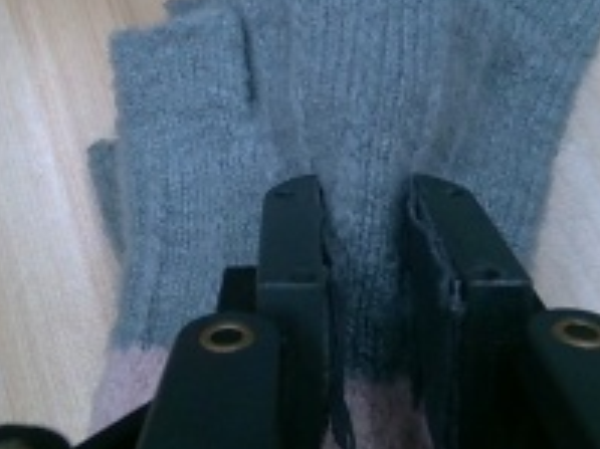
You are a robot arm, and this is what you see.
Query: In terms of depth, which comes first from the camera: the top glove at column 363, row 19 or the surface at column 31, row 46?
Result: the top glove at column 363, row 19
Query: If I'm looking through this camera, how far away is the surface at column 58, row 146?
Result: roughly 176 millimetres
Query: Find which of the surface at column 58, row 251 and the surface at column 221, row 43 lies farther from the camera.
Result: the surface at column 58, row 251
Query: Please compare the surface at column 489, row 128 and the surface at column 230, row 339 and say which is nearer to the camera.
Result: the surface at column 230, row 339
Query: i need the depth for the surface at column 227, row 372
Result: roughly 63 millimetres
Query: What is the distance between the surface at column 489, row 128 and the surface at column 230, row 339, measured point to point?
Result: roughly 65 millimetres
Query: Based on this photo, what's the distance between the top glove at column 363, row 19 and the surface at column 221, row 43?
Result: roughly 22 millimetres
